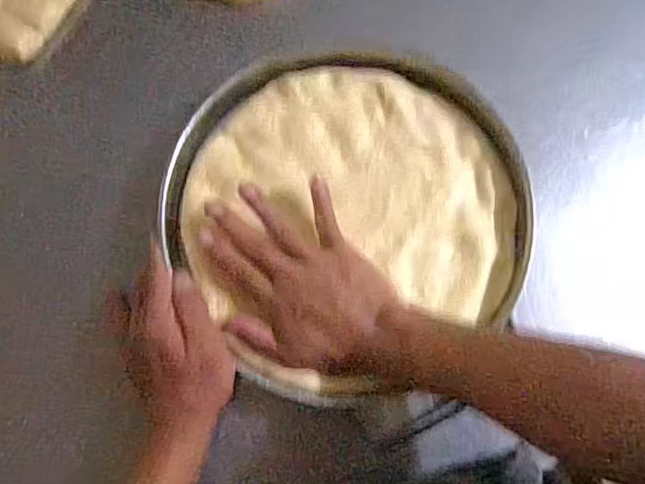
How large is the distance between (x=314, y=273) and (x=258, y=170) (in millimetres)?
118

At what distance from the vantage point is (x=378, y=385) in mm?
428

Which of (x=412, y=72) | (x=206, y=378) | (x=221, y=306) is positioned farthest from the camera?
(x=412, y=72)

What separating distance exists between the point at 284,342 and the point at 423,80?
0.901 feet

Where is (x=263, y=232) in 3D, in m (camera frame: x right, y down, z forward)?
(-0.049, -0.008, 0.457)

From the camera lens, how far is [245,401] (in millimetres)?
472

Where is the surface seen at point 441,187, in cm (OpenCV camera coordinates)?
(10.9, -5.0, 49.8)

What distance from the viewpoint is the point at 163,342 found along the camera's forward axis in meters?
0.419

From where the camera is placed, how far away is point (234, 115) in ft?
1.668

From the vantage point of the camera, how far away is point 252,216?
1.494ft

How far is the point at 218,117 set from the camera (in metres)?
0.502

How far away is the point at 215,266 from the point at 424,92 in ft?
0.828

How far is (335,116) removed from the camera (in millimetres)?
517

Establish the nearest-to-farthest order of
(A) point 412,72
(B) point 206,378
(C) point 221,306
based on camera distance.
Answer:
1. (B) point 206,378
2. (C) point 221,306
3. (A) point 412,72

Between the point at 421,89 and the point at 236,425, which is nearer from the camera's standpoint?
the point at 236,425

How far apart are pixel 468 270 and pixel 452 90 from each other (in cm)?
17.0

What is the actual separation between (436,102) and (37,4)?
0.407m

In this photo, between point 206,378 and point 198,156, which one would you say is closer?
point 206,378

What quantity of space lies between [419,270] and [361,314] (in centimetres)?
8.1

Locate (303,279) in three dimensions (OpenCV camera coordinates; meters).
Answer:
(-0.015, 0.031, 0.447)

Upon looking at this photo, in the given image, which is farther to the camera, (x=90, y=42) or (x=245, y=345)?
(x=90, y=42)

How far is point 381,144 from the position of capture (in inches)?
20.05

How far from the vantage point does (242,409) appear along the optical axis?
0.472 meters
